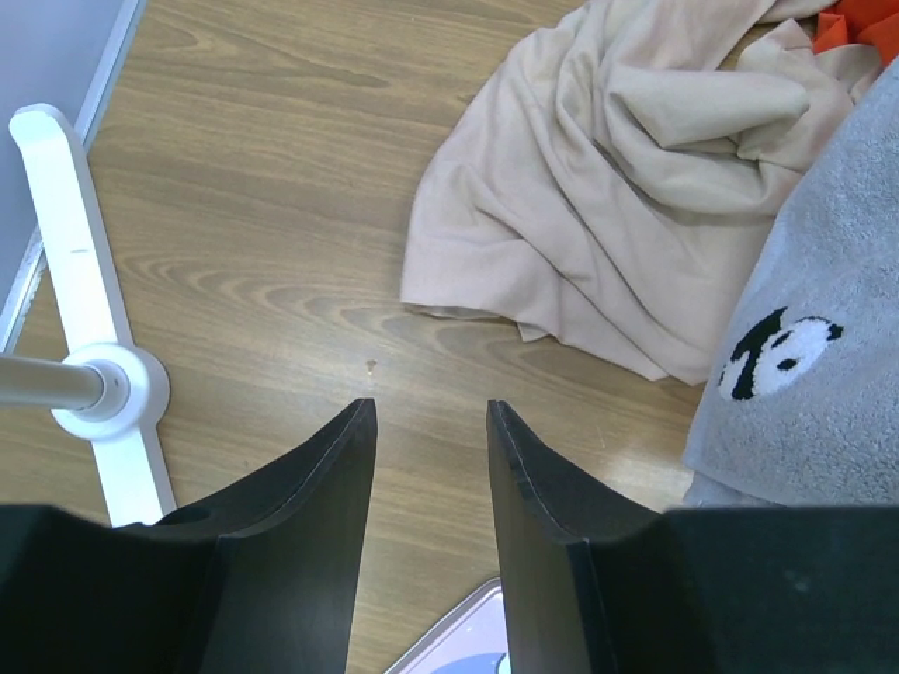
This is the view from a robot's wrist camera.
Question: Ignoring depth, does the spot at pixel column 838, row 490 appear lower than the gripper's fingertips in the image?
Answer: yes

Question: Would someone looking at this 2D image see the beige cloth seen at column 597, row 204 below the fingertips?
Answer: no

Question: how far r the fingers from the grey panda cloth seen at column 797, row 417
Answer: 0.127 metres

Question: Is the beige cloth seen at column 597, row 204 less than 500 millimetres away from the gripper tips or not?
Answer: yes

